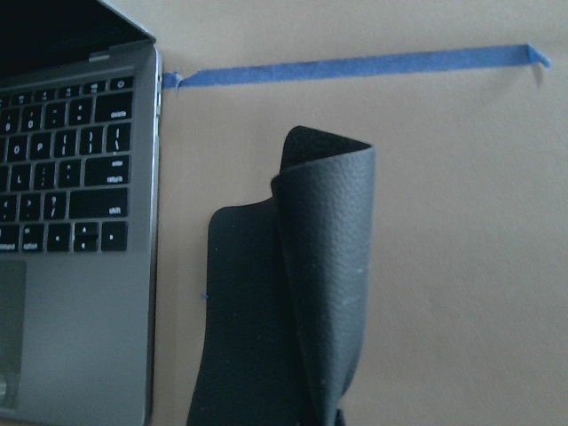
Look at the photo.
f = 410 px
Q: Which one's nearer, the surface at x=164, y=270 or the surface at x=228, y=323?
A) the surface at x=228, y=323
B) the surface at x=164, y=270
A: A
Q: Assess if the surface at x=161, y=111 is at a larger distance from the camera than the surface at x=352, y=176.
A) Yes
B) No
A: A
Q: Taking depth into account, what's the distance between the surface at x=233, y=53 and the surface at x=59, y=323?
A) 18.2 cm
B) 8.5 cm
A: A
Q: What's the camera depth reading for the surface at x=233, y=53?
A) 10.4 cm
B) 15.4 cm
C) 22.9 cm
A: C
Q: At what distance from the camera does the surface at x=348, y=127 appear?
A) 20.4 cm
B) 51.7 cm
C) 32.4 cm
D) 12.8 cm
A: A
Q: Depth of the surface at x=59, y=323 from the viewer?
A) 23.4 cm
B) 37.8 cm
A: A
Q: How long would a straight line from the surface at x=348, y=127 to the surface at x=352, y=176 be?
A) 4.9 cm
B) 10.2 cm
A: B
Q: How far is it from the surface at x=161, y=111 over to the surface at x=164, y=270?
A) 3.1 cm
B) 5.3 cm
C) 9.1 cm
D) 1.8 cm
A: C
